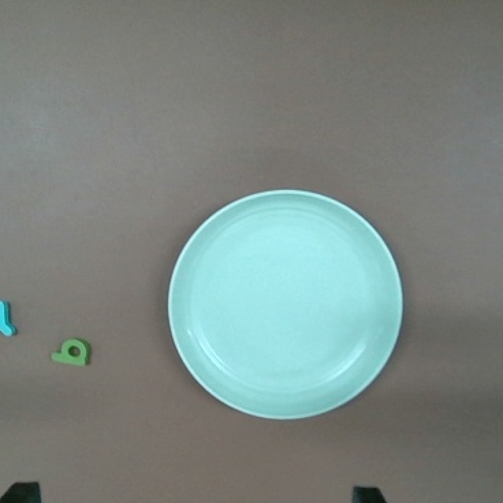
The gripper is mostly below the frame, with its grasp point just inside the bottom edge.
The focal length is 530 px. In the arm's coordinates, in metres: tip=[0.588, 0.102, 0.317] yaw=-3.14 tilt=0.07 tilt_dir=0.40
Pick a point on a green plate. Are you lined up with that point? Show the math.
Green plate: pixel (284, 304)
Spot straight below the gripper: (244, 321)
Error right in the image ~ 0.036 m
Error up in the image ~ 0.016 m
Image right, in the arm's axes = (cos(yaw), sin(yaw)) = (cos(-3.14), sin(-3.14)) = (-1.000, -0.002)
Image up, in the arm's axes = (-sin(yaw), cos(yaw)) = (0.002, -1.000)
Move = error right * image right + error up * image up = 0.036 * (-1.000, -0.002) + 0.016 * (0.002, -1.000) = (-0.036, -0.016) m
Target = tip + move = (0.588, 0.102) + (-0.036, -0.016) = (0.552, 0.086) m
Length of the move = sqrt((-0.036)**2 + (-0.016)**2) = 0.039 m
Lined up (within 0.02 m)? 0.039 >= 0.02, so no
